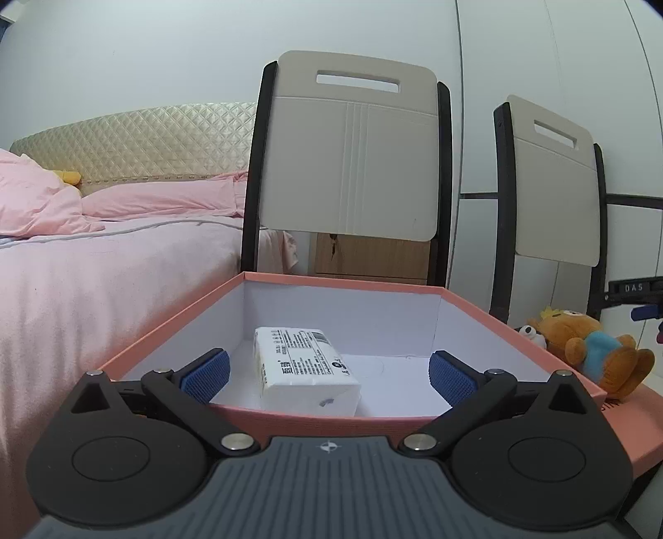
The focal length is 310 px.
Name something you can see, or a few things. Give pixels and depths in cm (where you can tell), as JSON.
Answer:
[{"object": "small black-and-white toy", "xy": [532, 334]}, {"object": "pink lid", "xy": [634, 431]}, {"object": "white tissue pack", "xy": [305, 369], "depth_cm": 27.4}, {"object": "pink box", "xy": [174, 327], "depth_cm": 22.1}, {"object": "brown plush bear", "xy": [589, 352], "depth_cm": 28.6}]

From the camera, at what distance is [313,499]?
0.043 metres

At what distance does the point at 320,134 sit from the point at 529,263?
30.98 inches

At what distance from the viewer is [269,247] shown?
31.56 inches

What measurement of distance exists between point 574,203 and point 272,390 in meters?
0.677

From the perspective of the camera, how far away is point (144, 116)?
1071mm

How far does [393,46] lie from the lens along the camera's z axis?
1.176 meters

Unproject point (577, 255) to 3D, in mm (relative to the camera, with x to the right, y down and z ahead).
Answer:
(535, -49, 509)

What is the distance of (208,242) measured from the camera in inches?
17.07

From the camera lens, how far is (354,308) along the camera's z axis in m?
0.448

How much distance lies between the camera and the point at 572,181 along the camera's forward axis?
1.619ft

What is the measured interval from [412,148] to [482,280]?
874 mm

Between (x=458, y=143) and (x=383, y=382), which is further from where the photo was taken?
(x=458, y=143)

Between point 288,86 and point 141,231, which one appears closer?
point 141,231

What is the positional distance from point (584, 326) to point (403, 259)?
667 mm

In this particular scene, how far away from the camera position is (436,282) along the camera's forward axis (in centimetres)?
49.7

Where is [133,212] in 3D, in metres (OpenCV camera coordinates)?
(-0.581, -0.196, 0.782)

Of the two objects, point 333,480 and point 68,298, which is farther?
point 68,298
